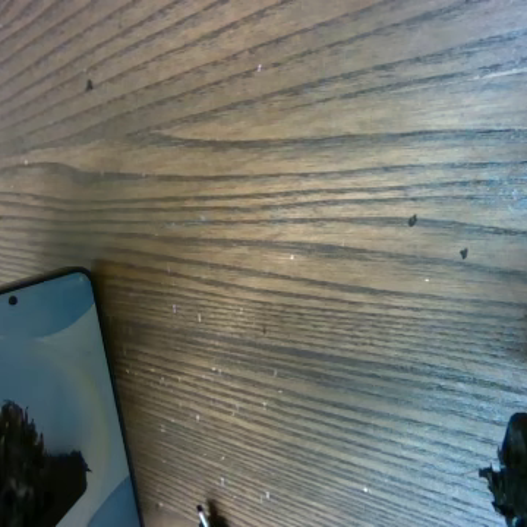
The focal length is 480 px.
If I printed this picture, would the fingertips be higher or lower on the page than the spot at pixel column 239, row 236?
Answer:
lower
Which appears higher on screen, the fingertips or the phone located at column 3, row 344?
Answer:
the phone located at column 3, row 344
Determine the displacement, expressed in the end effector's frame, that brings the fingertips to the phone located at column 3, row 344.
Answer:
left: 98 millimetres / down: 27 millimetres / forward: 70 millimetres
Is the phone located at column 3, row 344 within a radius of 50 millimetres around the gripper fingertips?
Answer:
no
